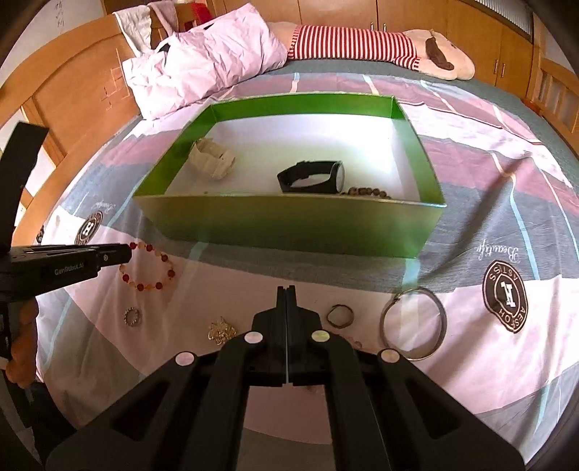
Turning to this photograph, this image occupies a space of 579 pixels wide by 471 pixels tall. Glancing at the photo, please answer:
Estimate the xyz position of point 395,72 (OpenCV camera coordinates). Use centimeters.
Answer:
(36.6, -55.9, 55.3)

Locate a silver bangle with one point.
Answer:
(413, 328)

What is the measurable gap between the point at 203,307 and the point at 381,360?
0.164 metres

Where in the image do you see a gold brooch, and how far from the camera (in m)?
(221, 331), 0.167 m

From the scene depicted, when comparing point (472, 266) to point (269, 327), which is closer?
point (269, 327)

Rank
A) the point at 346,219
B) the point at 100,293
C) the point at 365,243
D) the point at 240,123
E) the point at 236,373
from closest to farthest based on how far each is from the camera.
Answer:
the point at 236,373 < the point at 346,219 < the point at 365,243 < the point at 100,293 < the point at 240,123

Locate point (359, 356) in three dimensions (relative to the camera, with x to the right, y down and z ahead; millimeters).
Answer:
(26, 44, 71)

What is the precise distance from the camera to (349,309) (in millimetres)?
168

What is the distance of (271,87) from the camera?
495 mm

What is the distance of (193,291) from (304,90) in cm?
49.6

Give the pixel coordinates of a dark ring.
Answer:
[340,316]

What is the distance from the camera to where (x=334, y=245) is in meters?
0.187

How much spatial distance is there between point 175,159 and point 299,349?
257mm

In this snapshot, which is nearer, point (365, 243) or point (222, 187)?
point (365, 243)

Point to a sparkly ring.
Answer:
[132,316]

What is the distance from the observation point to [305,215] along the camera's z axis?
0.526 ft

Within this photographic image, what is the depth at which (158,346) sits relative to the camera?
163mm

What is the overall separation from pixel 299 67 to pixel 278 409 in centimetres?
86.1

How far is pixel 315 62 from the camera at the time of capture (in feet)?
2.163

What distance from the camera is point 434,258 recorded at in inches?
7.08

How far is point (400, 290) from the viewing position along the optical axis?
169mm
